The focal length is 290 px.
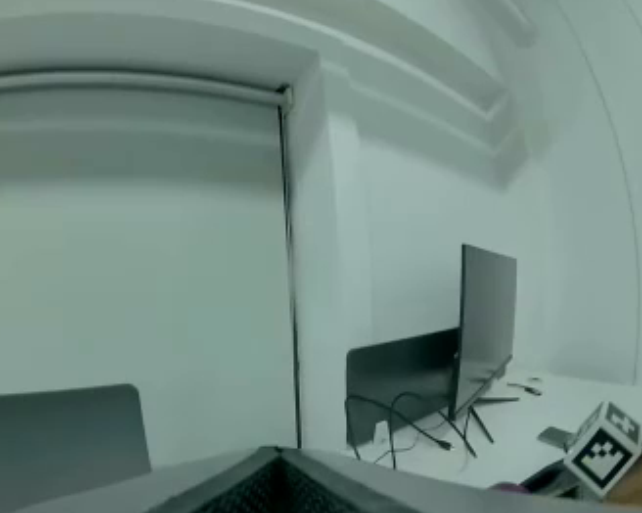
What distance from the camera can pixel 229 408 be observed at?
71.7cm

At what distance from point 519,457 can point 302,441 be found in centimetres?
61.1

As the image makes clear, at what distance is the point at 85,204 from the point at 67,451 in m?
0.57

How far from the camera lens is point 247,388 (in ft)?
2.47

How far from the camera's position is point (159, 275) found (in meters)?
0.68

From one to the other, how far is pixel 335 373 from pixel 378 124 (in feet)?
2.43

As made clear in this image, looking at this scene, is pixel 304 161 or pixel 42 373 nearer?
pixel 42 373

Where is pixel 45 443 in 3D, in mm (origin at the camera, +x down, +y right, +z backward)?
(284, -431, -285)

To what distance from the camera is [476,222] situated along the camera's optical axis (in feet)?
3.75

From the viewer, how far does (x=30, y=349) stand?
0.47 meters

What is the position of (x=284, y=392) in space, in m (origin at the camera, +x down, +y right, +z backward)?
(0.405, -0.102, -0.811)

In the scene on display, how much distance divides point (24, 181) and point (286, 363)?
2.870 ft

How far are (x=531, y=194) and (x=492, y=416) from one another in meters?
1.00

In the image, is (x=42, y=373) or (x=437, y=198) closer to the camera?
(x=42, y=373)

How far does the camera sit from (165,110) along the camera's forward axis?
737 mm

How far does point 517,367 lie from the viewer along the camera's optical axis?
3.874ft

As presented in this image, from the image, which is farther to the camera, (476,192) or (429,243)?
(476,192)

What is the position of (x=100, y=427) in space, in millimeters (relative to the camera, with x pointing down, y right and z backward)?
(267, -350, -341)

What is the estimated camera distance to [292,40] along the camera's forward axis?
0.74m

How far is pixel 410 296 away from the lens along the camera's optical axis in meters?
0.87

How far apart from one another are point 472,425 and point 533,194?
1.06 meters

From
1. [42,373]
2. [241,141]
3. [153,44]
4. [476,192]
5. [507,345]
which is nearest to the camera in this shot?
[42,373]

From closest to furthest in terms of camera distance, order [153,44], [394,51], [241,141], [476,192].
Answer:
[153,44] → [241,141] → [394,51] → [476,192]
